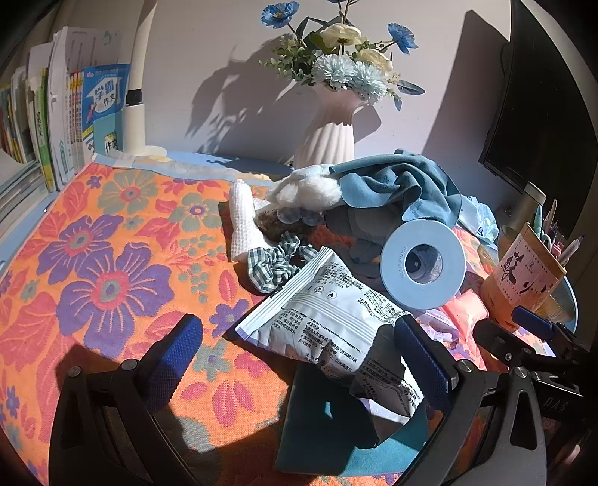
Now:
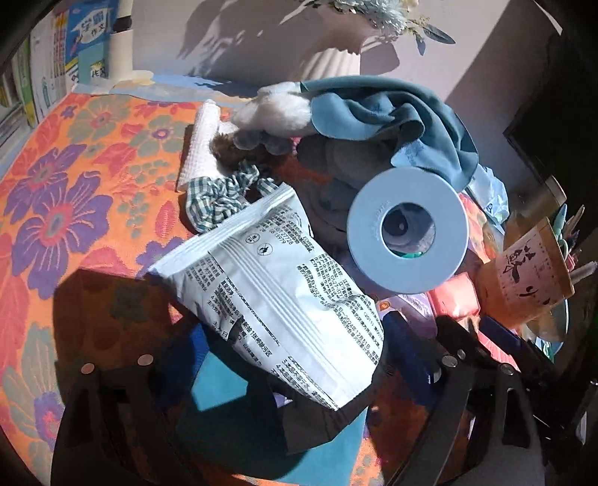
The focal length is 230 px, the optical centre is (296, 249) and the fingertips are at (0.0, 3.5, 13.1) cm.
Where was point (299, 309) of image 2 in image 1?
[368, 326]
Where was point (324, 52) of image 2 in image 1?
[324, 128]
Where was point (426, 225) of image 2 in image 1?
[434, 259]
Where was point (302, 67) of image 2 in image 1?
[308, 142]
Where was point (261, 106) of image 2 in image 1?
[302, 188]
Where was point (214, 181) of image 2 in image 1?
[267, 250]
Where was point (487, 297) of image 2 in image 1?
[493, 304]
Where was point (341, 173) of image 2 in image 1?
[363, 233]
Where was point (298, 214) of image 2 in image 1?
[343, 266]
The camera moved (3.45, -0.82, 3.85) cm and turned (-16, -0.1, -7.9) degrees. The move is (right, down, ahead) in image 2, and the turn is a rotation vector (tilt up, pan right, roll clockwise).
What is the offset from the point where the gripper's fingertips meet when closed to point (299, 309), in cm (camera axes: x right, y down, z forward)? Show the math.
In image 1: (368, 326)
Lens distortion: too large to triangulate
Depth ≈ 8.3 cm
Right of the camera = (x − centre x) × depth ÷ focal length = (299 − 296) × 8.3 ÷ 230 = 0.1 cm
Down from the camera = (y − centre y) × depth ÷ focal length = (309 − 249) × 8.3 ÷ 230 = 2.2 cm
Offset = (right, down, depth) − fingertips = (0.1, 2.2, 8.3) − (0.0, 3.5, 13.1) = (0.1, -1.3, -4.8) cm
Would the fingertips close on that exact spot? no
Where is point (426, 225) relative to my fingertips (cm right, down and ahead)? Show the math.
In image 1: (434, 259)
Lens distortion: too large to triangulate
Depth ≈ 11.8 cm
Right of the camera ≈ 7.6 cm
Down from the camera ≈ -1.4 cm
Offset = (right, down, depth) − fingertips = (7.6, -1.4, 11.8) − (0.0, 3.5, 13.1) = (7.6, -4.9, -1.3) cm
Would the fingertips close on that exact spot? no
